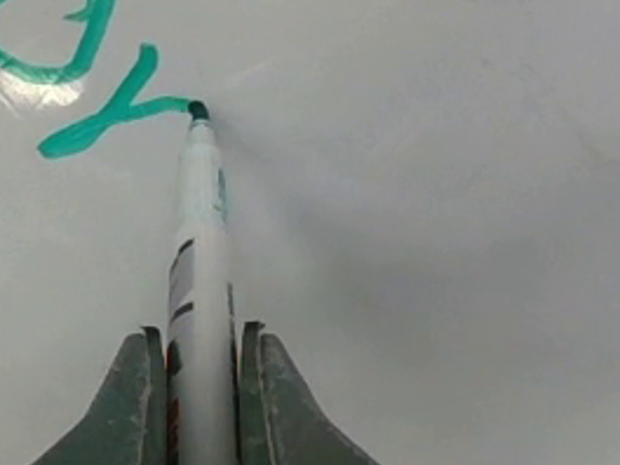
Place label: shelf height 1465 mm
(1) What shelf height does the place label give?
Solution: 1465 mm
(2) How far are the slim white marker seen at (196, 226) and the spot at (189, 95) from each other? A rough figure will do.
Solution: 4 centimeters.
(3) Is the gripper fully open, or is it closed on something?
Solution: The gripper is closed on something.
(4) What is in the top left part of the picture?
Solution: Green handwritten strokes
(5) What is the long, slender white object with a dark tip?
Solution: A marker
